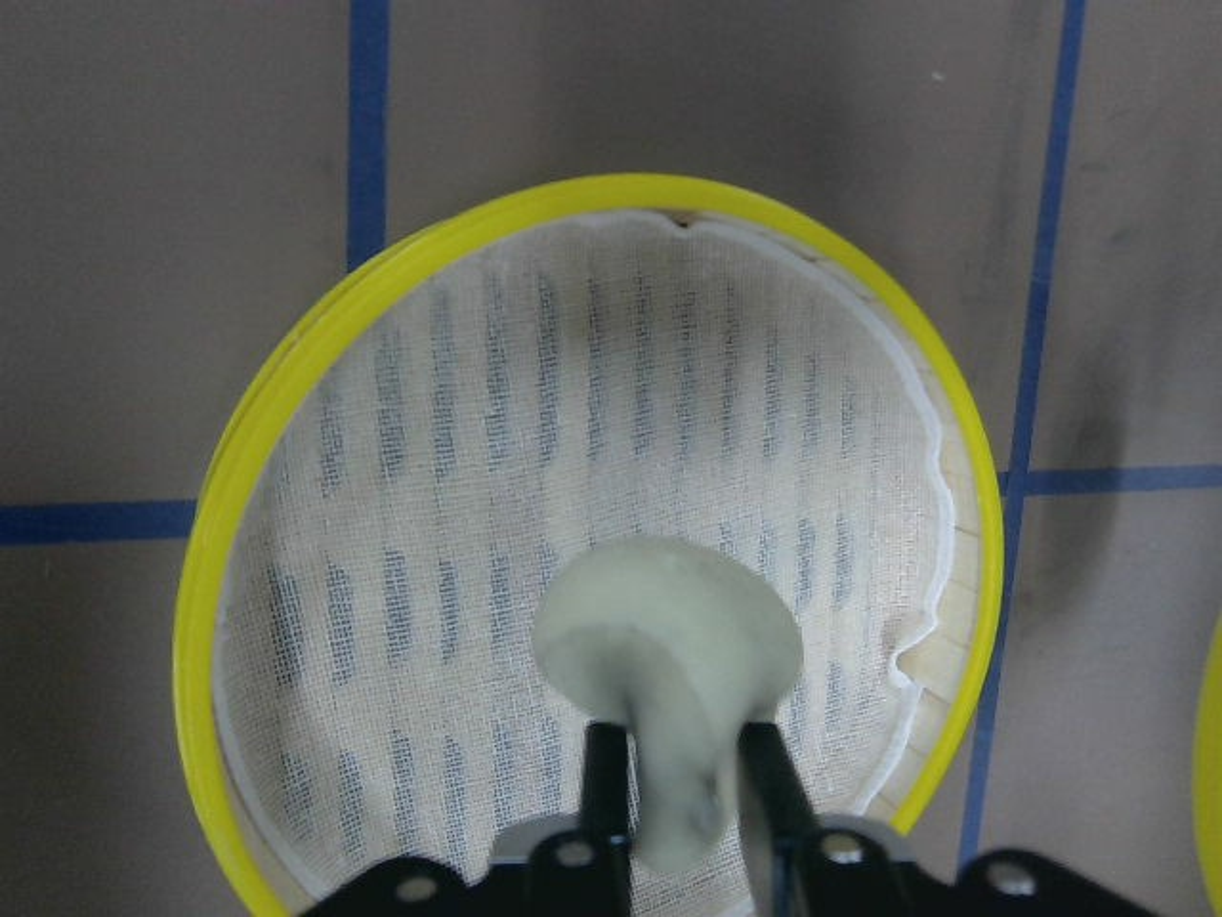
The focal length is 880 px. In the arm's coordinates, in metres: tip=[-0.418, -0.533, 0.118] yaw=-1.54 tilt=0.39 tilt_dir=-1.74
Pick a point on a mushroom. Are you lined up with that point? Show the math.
Mushroom: at (671, 660)
Where the gripper would land: (684, 778)
Offset right in the picture ≈ -0.001 m
Offset up in the picture ≈ 0.022 m
Picture right, in the arm's axes = (cos(yaw), sin(yaw)) = (cos(-1.54), sin(-1.54)) = (0.031, -1.000)
Picture up, in the arm's axes = (-sin(yaw), cos(yaw)) = (1.000, 0.031)
Move = offset right × picture right + offset up × picture up = -0.001 × (0.031, -1.000) + 0.022 × (1.000, 0.031) = (0.022, 0.002) m
Goal = tip + move = (-0.418, -0.533) + (0.022, 0.002) = (-0.396, -0.531) m
Length of the move = √(0.022² + 0.002²) = 0.022 m
Lined up (within 0.02 m)? 0.022 ≥ 0.02, so no
